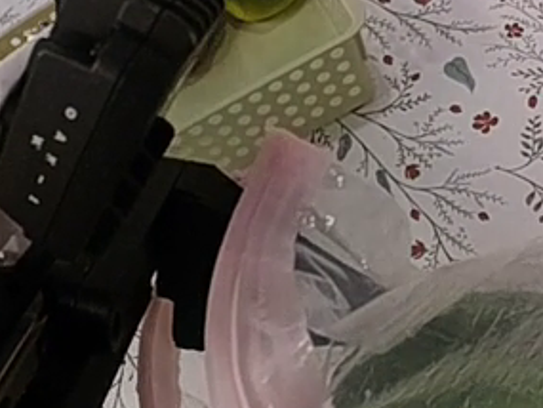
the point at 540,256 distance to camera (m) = 0.35
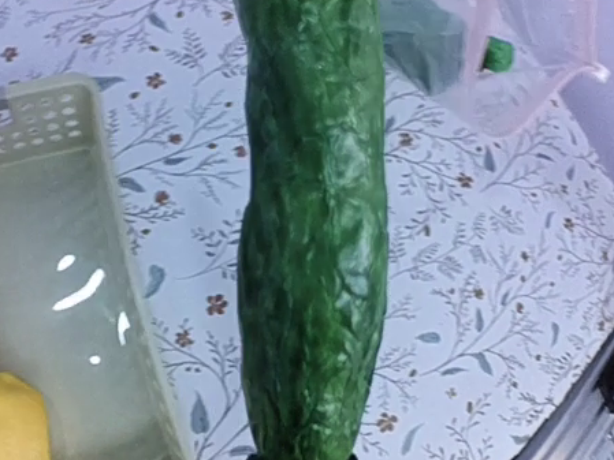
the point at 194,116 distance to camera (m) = 0.38
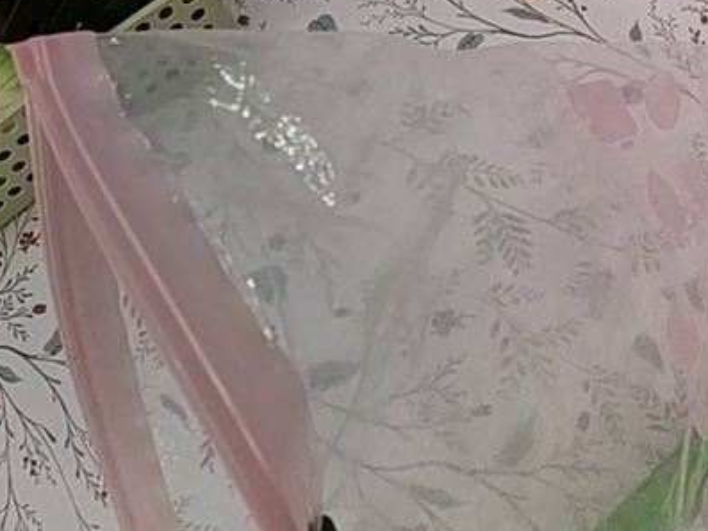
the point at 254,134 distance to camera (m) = 0.35
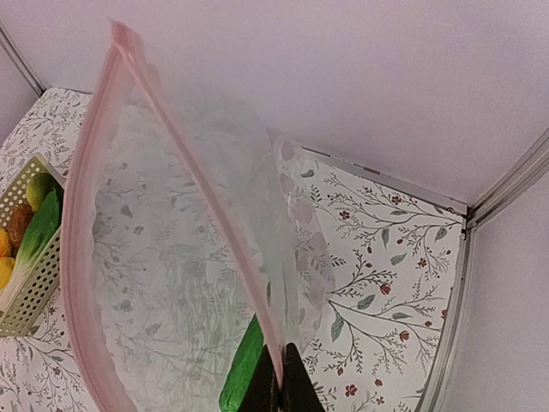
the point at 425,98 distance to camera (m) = 0.32
